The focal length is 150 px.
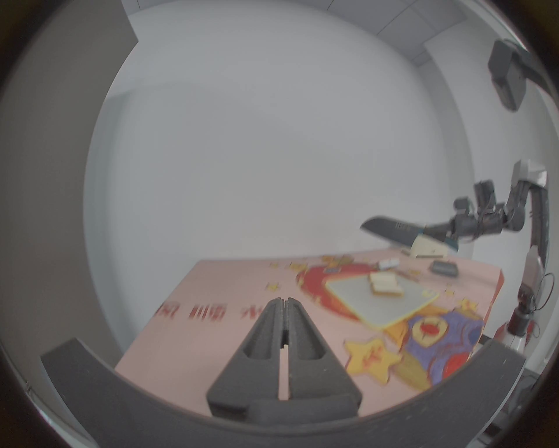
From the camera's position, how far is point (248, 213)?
1.877ft

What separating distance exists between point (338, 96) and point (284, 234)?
0.726 meters

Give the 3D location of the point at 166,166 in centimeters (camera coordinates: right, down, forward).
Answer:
(-44.0, -21.8, 48.3)

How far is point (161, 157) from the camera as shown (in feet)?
1.553

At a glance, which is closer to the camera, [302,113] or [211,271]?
[211,271]

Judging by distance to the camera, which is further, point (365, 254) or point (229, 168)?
point (365, 254)

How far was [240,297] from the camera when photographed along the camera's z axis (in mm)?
301

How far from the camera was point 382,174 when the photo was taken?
27.35 inches

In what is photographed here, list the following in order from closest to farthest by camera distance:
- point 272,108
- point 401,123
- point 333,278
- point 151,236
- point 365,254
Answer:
point 333,278, point 151,236, point 272,108, point 365,254, point 401,123

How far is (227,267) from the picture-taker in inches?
18.01

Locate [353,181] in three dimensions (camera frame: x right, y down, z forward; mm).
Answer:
(330, -195, 658)

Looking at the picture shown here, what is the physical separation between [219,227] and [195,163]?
26.1 centimetres

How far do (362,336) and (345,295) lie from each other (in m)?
0.124

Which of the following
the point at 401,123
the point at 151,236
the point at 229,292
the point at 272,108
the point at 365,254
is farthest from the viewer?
the point at 401,123

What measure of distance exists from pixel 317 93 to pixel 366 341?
2.926 ft

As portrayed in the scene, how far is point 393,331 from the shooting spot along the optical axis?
7.11 inches

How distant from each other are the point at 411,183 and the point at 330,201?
62.5cm

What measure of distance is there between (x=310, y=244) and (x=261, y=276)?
11.37 inches

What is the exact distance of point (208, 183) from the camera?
1.737 feet

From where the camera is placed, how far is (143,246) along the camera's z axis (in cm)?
48.1

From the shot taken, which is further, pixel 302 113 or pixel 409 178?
pixel 409 178

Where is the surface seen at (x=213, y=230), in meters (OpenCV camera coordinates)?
(-0.257, 0.027, 0.547)

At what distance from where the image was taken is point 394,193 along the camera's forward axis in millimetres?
724
